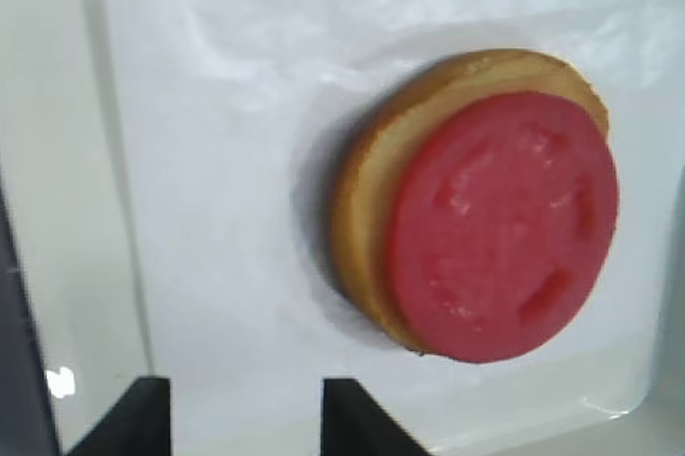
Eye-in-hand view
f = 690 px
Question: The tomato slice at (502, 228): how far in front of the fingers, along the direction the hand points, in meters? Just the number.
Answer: 0.094

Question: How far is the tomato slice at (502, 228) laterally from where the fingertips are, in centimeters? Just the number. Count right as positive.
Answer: +7.6

